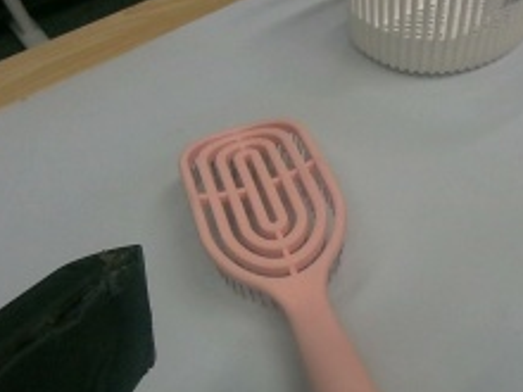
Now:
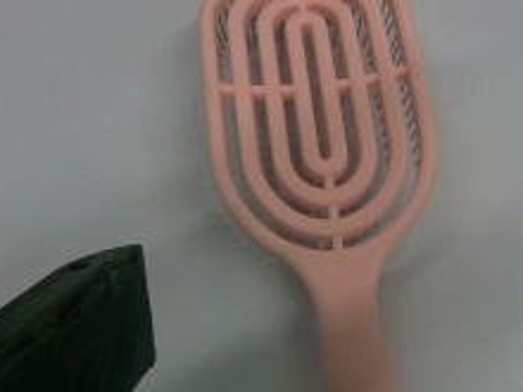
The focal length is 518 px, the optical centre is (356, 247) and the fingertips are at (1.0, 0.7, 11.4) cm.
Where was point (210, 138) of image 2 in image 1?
[198, 226]
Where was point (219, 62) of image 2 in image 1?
[196, 185]
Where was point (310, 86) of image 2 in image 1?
[255, 186]
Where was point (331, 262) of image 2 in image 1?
[291, 282]
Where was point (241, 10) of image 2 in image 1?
[204, 156]
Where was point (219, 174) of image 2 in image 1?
[206, 242]
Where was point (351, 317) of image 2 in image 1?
[311, 311]
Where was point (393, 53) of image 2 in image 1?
[303, 156]
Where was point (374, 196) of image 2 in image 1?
[309, 236]
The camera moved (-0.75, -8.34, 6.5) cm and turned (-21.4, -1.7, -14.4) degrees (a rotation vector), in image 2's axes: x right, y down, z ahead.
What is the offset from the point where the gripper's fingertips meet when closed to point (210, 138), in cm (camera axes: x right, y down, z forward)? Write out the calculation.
In image 1: (198, 226)
Lens distortion: small
Corrected for the turn = (198, 226) rotated by (21.4, 1.7, 14.4) degrees = (236, -20)
Parallax in y = -20 - 138 = -158 px
Pixels from centre = -20 - 247 = -267 px
Depth = (focal length * move down - pixels from centre * move ahead) / parallax = (518 * (-8.34) - (-267) * 6.5) / (-158) = (-4320.12 - (-1735.5)) / (-158) = -2584.62 / (-158) = 16.4 cm
Right of the camera = (x - centre x) * depth / focal length = (210 - 356) * 16.4 / 518 = -4.6 cm
Down from the camera = (y - centre y) * depth / focal length = (138 - 247) * 16.4 / 518 = -3.5 cm
From the fingertips = (right, down, depth) - fingertips = (-4.6, -3.5, 16.4) - (1.0, 0.7, 11.4) = (-5.6, -4.2, 5.0) cm
Between the fingers? no
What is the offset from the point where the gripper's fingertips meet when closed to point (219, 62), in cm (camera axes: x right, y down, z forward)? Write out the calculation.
In image 1: (196, 185)
Lens distortion: small
Corrected for the turn = (196, 185) rotated by (21.4, 1.7, 14.4) degrees = (241, -71)
Parallax in y = -71 - 62 = -133 px
Pixels from centre = -71 - 247 = -318 px
Depth = (focal length * move down - pixels from centre * move ahead) / parallax = (518 * (-8.34) - (-318) * 6.5) / (-133) = (-4320.12 - (-2067)) / (-133) = -2253.12 / (-133) = 16.9 cm
Right of the camera = (x - centre x) * depth / focal length = (219 - 356) * 16.9 / 518 = -4.5 cm
Down from the camera = (y - centre y) * depth / focal length = (62 - 247) * 16.9 / 518 = -6.0 cm
From the fingertips = (right, down, depth) - fingertips = (-4.5, -6.0, 16.9) - (1.0, 0.7, 11.4) = (-5.5, -6.7, 5.5) cm
Between the fingers? no
